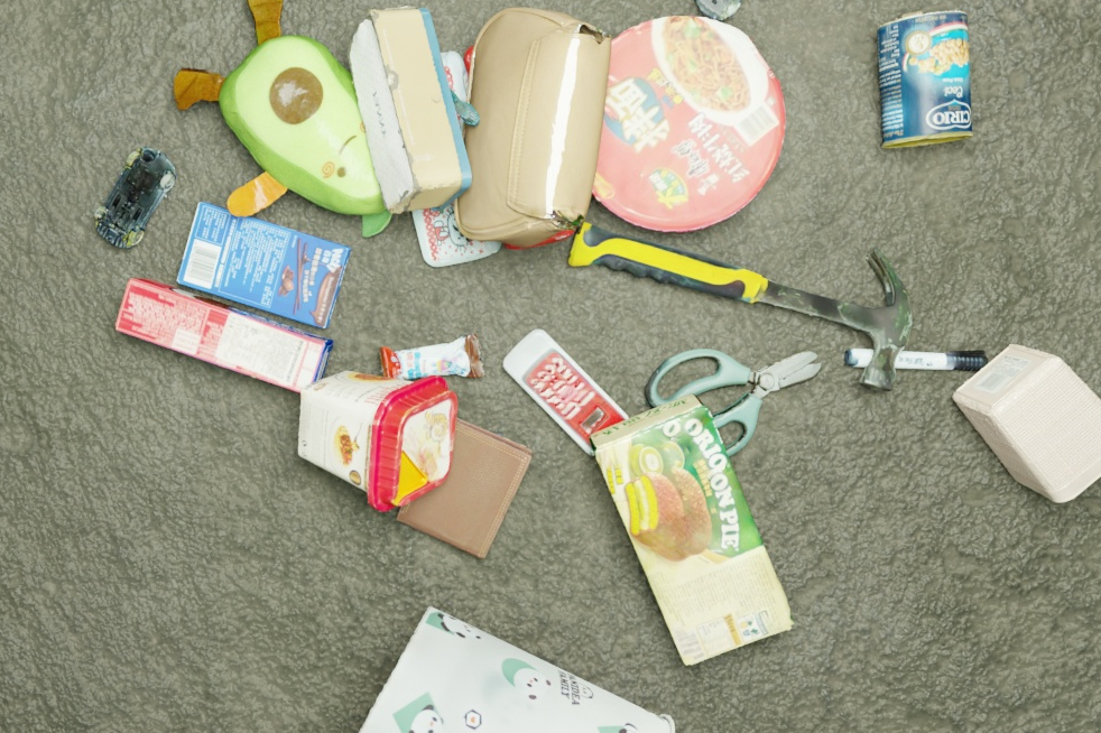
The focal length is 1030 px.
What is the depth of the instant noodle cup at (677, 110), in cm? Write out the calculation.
Edges: (689, 15), (689, 231)
Physical span across the view ≈ 20.2 cm
Apparent span = 231 - 15 = 216 px
Distance = focal length · physical span / apparent span = 1030 · 20.2 / 216 = 96.3 cm
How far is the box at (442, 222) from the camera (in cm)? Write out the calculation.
Edges: (444, 51), (545, 244)
Physical span across the view ≈ 20.9 cm
Apparent span = √((545 - 444)² + (244 - 51)²) = 218 px
Distance = focal length · physical span / apparent span = 1030 · 20.9 / 218 = 98.7 cm
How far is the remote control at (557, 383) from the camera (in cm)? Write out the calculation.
Edges: (518, 342), (603, 428)
Physical span across the view ≈ 12.0 cm
Apparent span = √((603 - 518)² + (428 - 342)²) = 121 px
Distance = focal length · physical span / apparent span = 1030 · 12.0 / 121 = 102.1 cm
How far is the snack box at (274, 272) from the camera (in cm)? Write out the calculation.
Edges: (187, 242), (339, 289)
Physical span across the view ≈ 15.8 cm
Apparent span = √((339 - 187)² + (289 - 242)²) = 159 px
Distance = focal length · physical span / apparent span = 1030 · 15.8 / 159 = 102.4 cm
